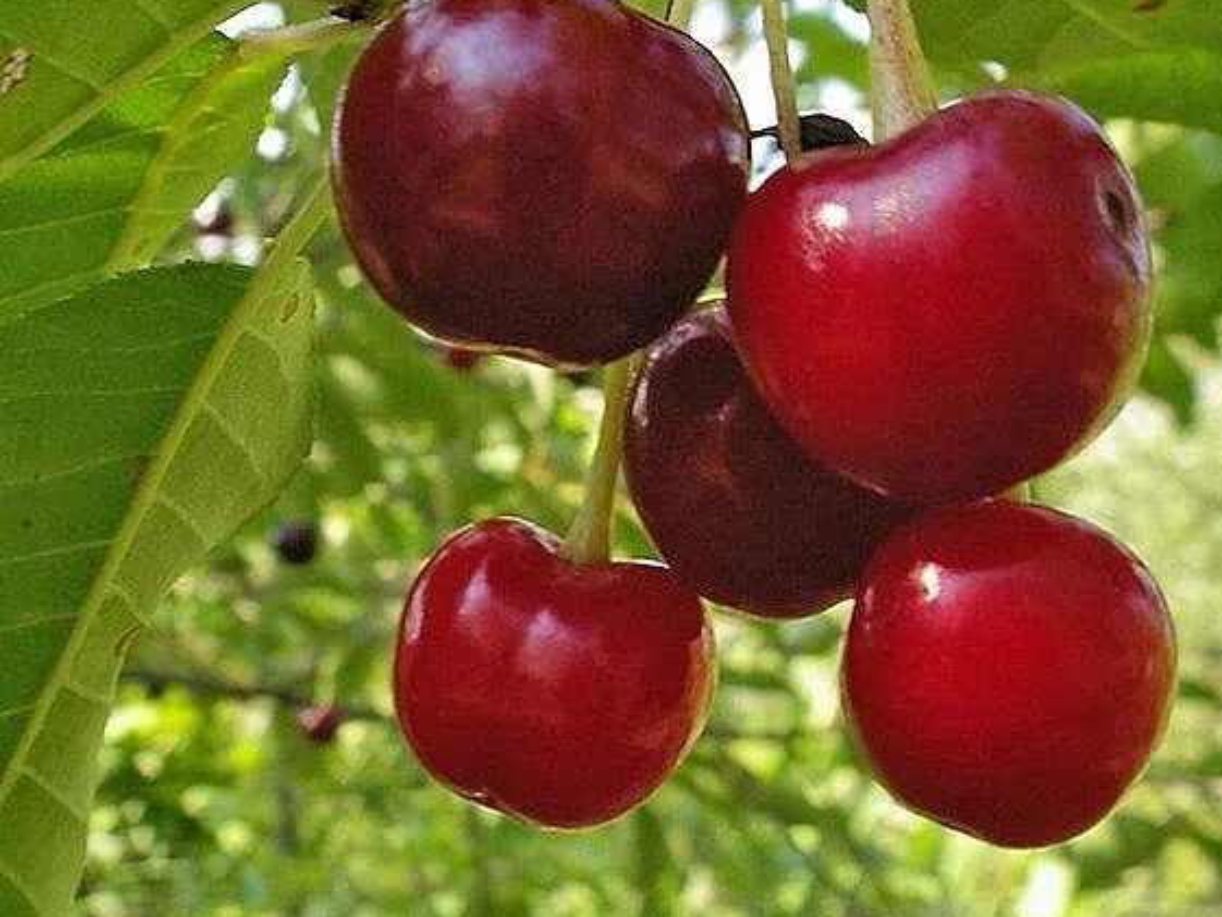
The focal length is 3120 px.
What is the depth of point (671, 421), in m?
0.18
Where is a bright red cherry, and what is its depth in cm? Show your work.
Location: (948, 297)
Edges: (756, 384), (1140, 205)
Size in pixels = √((1140 - 756)² + (384 - 205)²) = 424 px
True size ≈ 2.1 cm
Distance = focal length · true size / size in pixels = 3120 · 2.1 / 424 = 15.5 cm
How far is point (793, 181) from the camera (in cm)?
15.6
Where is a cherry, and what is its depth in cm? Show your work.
Location: (536, 166)
Edges: (340, 109), (732, 218)
Size in pixels = √((732 - 340)² + (218 - 109)²) = 407 px
True size ≈ 2.0 cm
Distance = focal length · true size / size in pixels = 3120 · 2.0 / 407 = 15.3 cm
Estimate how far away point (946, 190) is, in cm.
15.2
